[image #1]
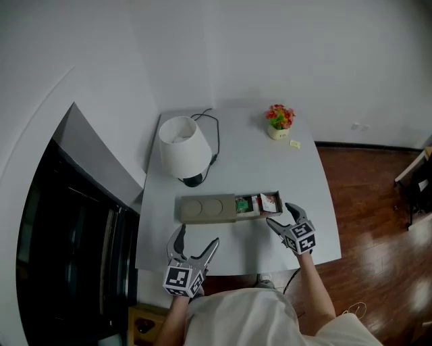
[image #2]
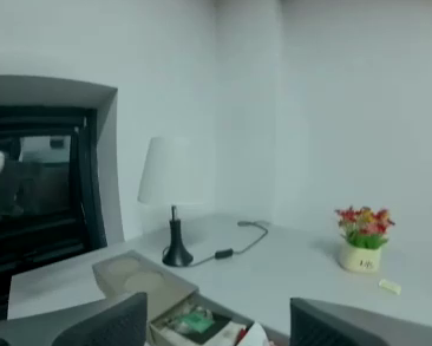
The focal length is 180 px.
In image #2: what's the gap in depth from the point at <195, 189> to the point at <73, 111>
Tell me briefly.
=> About 301 millimeters.
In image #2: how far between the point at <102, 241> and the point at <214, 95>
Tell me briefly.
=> Straight line: 1051 millimeters.
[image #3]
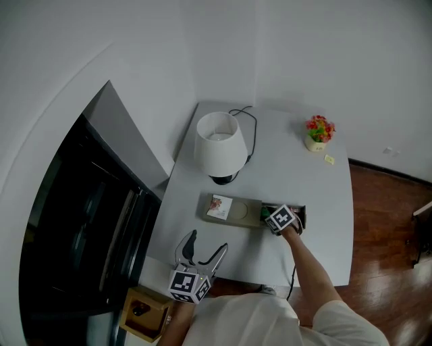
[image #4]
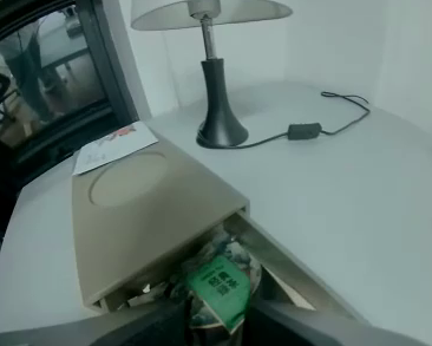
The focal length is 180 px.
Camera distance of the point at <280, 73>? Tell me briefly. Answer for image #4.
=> Close to 725 millimeters.
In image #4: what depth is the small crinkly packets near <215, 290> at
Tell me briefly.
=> About 94 millimeters.
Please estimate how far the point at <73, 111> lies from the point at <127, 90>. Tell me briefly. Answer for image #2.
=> The distance is about 327 millimeters.
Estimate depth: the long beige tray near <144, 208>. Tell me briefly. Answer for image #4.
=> Roughly 120 millimeters.
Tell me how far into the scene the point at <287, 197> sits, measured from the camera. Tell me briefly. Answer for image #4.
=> 202 millimeters.
